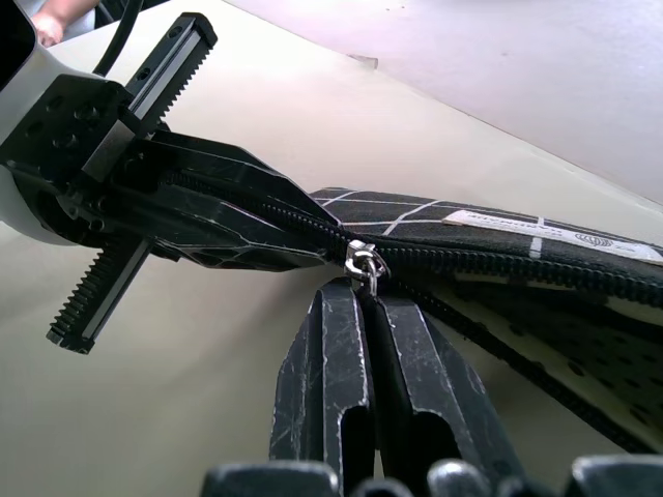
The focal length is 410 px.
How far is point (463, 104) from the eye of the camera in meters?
0.273

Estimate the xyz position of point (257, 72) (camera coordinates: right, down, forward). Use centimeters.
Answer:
(-5.8, -14.9, 34.6)

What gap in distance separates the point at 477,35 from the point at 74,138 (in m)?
0.323

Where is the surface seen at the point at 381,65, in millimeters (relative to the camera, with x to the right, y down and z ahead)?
(44, -144, 322)

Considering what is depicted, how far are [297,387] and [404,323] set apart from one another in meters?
0.022

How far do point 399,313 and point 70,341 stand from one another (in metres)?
0.110

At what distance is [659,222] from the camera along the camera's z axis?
18.7 cm

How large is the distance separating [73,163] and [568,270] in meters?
0.128

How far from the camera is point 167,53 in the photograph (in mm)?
129

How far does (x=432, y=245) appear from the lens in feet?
0.316

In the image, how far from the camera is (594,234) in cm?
11.4

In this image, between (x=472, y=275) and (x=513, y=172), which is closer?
(x=472, y=275)

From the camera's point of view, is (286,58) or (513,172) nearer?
(513,172)

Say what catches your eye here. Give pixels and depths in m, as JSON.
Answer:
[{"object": "grid pouch", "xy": [498, 255], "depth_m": 0.091}]

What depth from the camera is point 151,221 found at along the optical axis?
0.392 ft

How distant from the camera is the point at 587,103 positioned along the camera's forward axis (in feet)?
0.832

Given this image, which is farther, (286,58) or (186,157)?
(286,58)

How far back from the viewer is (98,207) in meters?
0.120
